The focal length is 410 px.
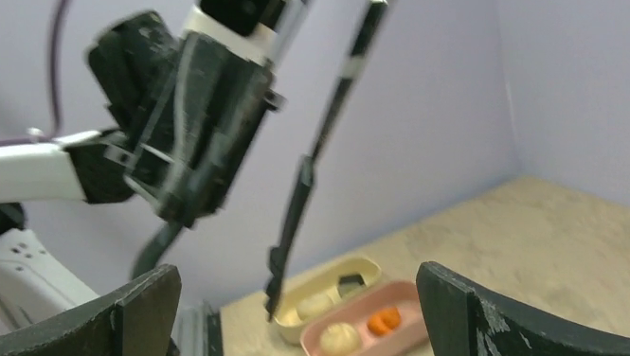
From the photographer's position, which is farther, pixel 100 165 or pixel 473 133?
pixel 473 133

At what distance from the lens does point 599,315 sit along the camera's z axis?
50.4 centimetres

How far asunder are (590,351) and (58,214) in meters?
0.831

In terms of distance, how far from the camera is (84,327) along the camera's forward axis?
0.073 m

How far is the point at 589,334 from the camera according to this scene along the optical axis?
0.069 metres

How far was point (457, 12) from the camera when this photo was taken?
805mm

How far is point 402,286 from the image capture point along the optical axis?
0.629m

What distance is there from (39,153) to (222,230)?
450 millimetres

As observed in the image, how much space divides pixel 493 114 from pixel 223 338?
0.697 m

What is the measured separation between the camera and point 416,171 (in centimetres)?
86.4

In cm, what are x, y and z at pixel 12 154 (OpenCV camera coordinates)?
(-28.5, -2.2, 37.7)

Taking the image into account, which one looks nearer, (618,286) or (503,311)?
(503,311)

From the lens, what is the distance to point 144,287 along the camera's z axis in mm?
102

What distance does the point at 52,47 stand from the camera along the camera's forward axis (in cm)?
65.4

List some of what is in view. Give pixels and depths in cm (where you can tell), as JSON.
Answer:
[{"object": "bun", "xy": [338, 340], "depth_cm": 55.4}, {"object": "pink lunch box", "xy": [369, 338]}, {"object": "cream lunch box", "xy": [326, 295], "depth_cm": 65.1}]

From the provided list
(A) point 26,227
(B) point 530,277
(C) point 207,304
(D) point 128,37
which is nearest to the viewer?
(D) point 128,37

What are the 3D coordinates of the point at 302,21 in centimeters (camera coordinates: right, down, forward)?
(-2.3, -27.8, 73.9)

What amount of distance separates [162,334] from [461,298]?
0.077 meters
